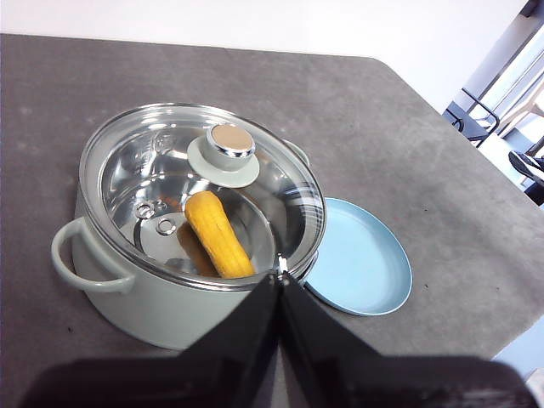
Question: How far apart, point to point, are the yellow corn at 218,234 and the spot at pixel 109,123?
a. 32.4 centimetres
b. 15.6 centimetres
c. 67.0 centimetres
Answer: b.

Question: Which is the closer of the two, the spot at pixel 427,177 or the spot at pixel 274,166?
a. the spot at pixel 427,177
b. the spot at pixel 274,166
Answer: b.

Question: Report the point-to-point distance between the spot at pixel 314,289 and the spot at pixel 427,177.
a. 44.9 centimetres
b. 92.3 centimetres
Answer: a.

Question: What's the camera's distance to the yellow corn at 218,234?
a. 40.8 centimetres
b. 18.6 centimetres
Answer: a.

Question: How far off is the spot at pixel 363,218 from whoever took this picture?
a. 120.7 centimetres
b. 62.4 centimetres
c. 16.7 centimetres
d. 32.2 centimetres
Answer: b.

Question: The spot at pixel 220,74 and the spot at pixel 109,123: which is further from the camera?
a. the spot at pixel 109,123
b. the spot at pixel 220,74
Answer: b.

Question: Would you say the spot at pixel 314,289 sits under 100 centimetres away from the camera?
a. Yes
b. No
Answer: a.

